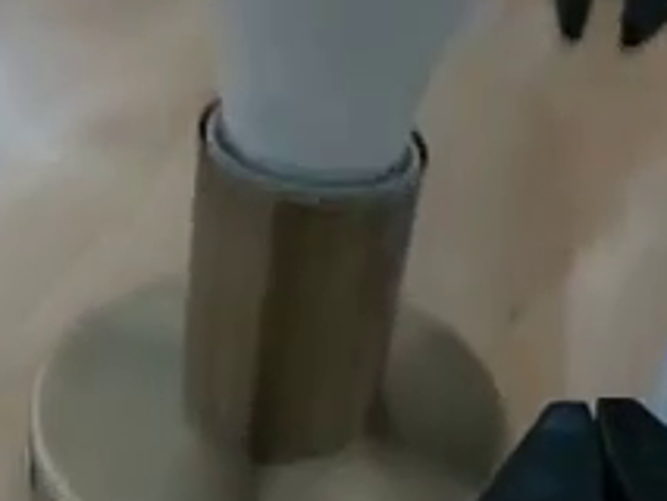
whats closer to the camera point x=358, y=267 or point x=148, y=236 point x=358, y=267
Quick one: depth of point x=396, y=402, in m? 0.222
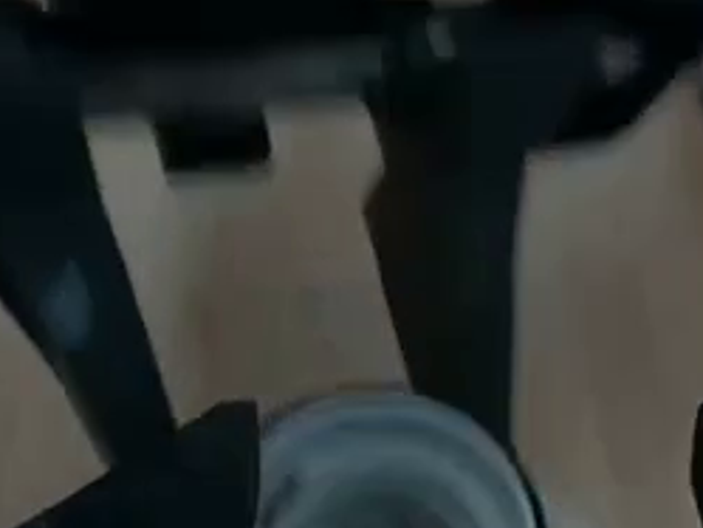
whats closer to the camera point x=77, y=227 or point x=278, y=360 point x=77, y=227
Quick one: depth of point x=583, y=241, in m? 0.235
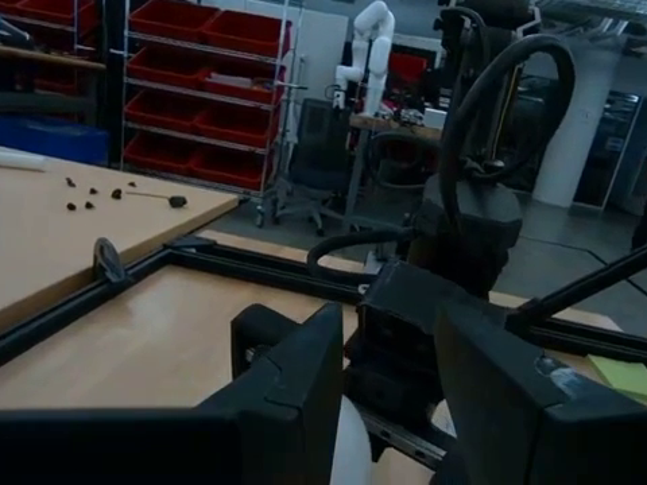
whats closer to the camera point x=531, y=354 or point x=101, y=47 point x=531, y=354
Quick one: depth of point x=162, y=216, in m? 0.854
